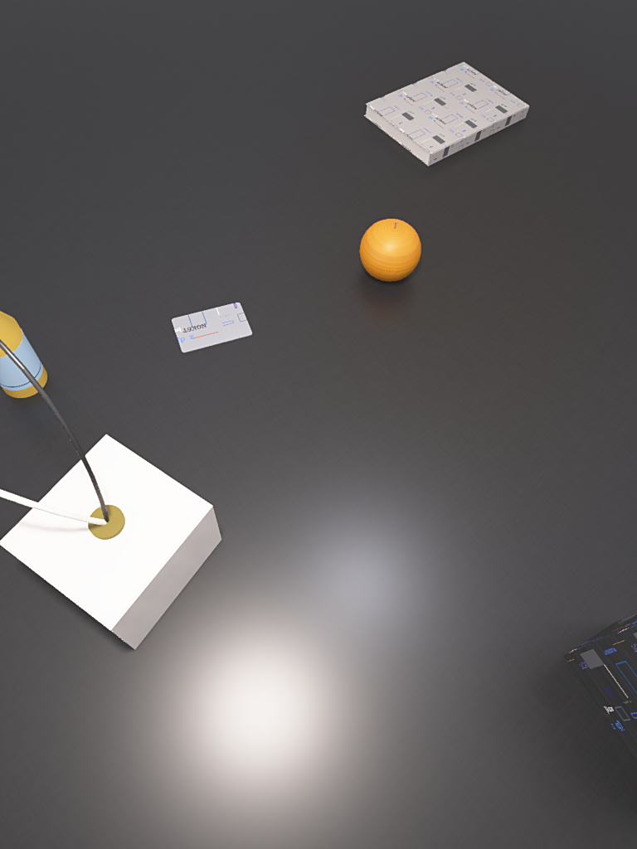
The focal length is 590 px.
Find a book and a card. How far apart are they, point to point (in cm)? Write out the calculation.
Book: pixel (445, 112), depth ≈ 92.4 cm
Card: pixel (211, 327), depth ≈ 71.1 cm
Gap across the image ≈ 49.6 cm
Depth gap = 92.4 - 71.1 = 21.3 cm
Distance = √(gap across the image² + depth gap²) = √(49.6² + 21.3²) = 54.0 cm
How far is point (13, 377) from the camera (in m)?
0.62
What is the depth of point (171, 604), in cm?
54.6
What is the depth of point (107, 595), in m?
0.46
